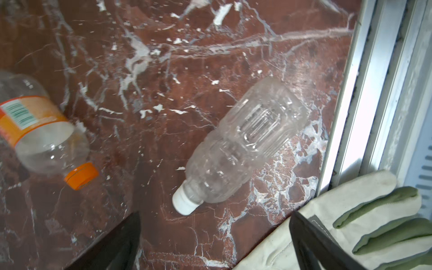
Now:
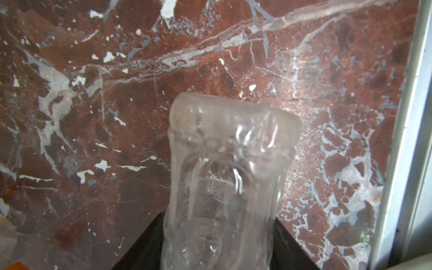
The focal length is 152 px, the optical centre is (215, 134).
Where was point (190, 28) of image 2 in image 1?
[229, 32]
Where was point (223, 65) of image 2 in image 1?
[245, 56]
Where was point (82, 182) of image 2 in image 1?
[142, 117]
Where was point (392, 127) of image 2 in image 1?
[334, 105]
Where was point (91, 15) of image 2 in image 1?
[172, 15]
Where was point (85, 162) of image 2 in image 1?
[148, 104]
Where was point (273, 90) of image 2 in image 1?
[271, 75]
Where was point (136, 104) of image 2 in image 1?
[189, 71]
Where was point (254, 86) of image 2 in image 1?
[261, 70]
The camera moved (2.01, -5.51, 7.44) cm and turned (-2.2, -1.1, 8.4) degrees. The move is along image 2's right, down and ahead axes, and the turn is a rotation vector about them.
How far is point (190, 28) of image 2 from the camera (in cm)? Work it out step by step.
Match in image 1: (229, 32)
Lens distortion: small, but non-square pixels can throw off triangulation
Depth by eye ≈ 10.4 cm
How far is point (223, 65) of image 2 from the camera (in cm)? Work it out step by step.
Match in image 1: (245, 56)
Lens distortion: small, but non-square pixels can throw off triangulation
Depth by eye ≈ 10.6 cm
